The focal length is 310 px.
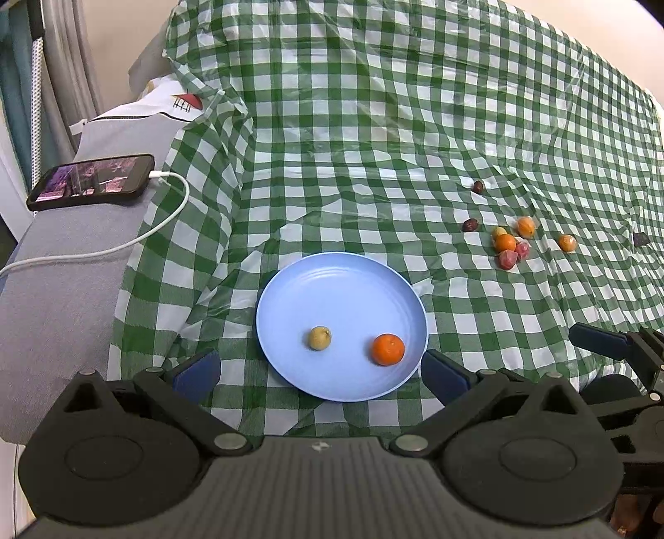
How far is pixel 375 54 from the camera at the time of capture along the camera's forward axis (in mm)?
521

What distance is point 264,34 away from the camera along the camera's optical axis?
0.467m

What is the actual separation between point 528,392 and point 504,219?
1.818ft

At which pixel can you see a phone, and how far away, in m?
(93, 181), 0.255 m

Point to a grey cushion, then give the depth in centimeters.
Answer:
(62, 270), 19.8 centimeters

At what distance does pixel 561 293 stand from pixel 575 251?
0.554 feet

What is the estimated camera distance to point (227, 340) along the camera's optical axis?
339 millimetres

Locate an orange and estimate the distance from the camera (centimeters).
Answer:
[388,349], 32.2 centimeters

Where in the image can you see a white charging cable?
(124, 245)

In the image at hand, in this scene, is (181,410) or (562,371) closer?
(181,410)

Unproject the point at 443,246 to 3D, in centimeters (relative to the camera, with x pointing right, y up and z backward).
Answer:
(19.4, 4.8, -46.7)

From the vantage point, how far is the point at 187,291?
0.921ft

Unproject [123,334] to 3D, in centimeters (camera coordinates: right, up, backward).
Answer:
(-15.7, -4.6, -20.4)

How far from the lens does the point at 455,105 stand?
0.588m

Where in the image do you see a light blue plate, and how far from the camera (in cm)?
(340, 285), 39.6 cm

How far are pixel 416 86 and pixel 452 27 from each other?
18.4 cm

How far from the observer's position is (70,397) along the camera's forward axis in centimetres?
6.3

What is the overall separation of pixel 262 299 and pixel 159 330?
0.139m

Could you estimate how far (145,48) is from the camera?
478 mm

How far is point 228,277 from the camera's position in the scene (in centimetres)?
38.5

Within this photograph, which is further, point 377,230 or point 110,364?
point 377,230

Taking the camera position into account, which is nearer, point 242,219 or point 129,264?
point 129,264

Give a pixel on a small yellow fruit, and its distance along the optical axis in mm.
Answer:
(319, 338), 329 mm
